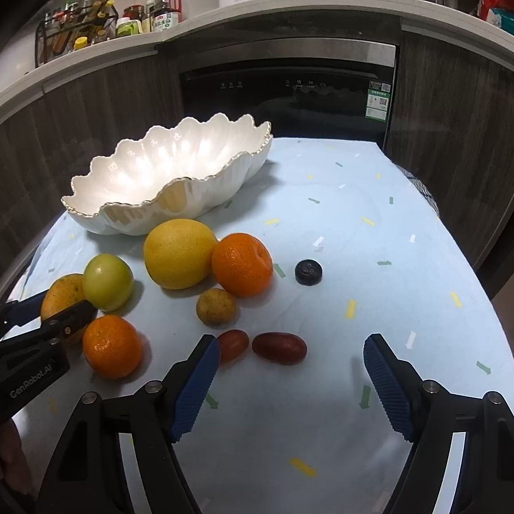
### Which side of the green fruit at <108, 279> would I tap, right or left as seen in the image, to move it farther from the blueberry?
right

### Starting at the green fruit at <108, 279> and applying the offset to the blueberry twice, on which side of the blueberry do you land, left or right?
right

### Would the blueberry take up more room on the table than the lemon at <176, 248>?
no

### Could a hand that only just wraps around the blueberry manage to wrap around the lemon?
no

